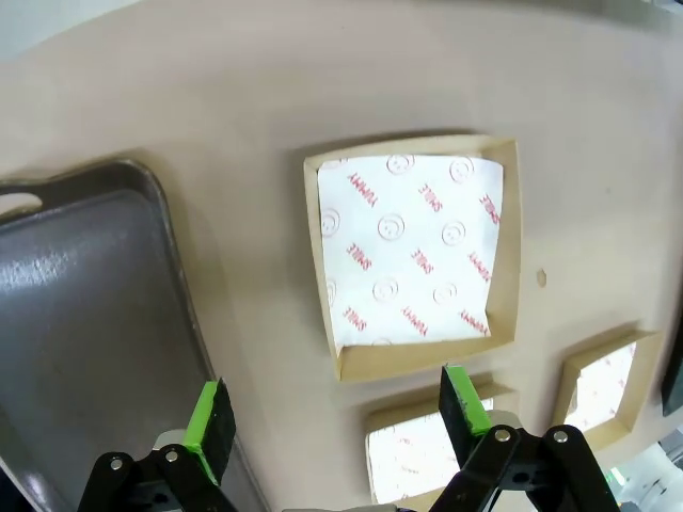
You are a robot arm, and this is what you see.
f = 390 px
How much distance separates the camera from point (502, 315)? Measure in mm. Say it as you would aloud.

two hundred sixty-seven millimetres

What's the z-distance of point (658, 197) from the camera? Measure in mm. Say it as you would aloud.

two hundred seventy-five millimetres

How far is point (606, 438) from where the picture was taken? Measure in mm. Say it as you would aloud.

three hundred forty millimetres

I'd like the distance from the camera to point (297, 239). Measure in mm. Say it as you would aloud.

two hundred forty-five millimetres

